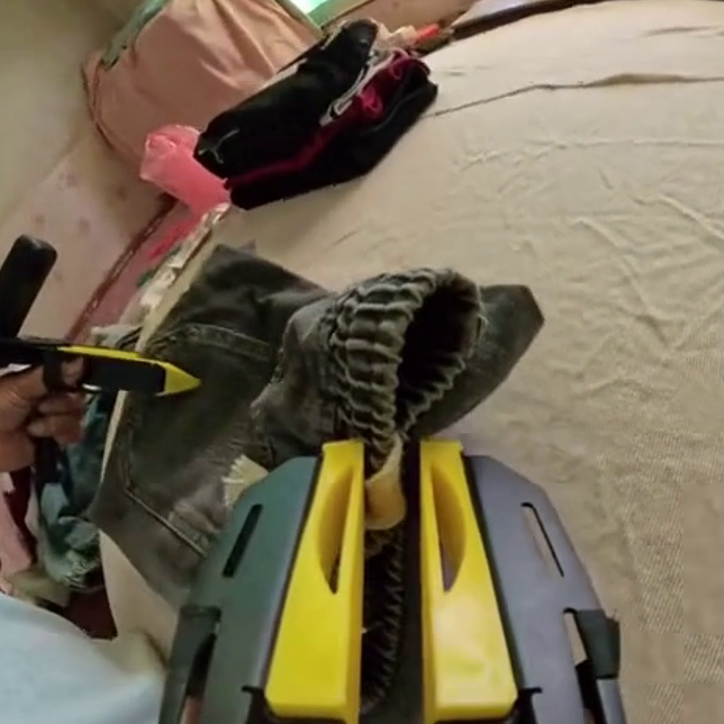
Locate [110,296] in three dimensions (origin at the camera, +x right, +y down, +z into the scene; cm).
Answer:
(-106.9, -31.4, 172.0)

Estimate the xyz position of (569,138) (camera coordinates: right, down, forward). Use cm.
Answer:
(20.1, -23.1, 38.7)

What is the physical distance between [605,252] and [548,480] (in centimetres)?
17.2

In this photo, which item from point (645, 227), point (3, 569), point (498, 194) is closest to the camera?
point (645, 227)

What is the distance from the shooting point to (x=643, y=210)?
28.1 centimetres

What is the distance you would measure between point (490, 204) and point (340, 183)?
0.947 feet

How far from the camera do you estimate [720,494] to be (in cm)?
15.3

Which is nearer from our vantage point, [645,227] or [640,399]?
[640,399]

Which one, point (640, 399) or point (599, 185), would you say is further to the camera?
point (599, 185)

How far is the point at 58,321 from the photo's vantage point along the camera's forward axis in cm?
192.7

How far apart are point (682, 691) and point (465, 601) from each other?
150mm

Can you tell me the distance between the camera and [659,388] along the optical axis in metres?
0.201

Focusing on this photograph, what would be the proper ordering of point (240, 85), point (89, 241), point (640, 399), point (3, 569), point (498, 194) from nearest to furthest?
point (640, 399) < point (498, 194) < point (3, 569) < point (240, 85) < point (89, 241)

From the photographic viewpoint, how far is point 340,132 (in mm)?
563

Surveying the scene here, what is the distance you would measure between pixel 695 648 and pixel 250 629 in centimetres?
18.2

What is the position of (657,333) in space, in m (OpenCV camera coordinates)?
(0.169, -0.023, 0.219)

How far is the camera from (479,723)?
49 mm

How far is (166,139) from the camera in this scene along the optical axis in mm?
970

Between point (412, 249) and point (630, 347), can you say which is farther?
point (412, 249)

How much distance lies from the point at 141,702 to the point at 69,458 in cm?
47.4

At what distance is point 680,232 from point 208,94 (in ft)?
6.204

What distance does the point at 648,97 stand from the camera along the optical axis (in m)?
0.368

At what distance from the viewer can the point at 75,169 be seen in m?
1.925
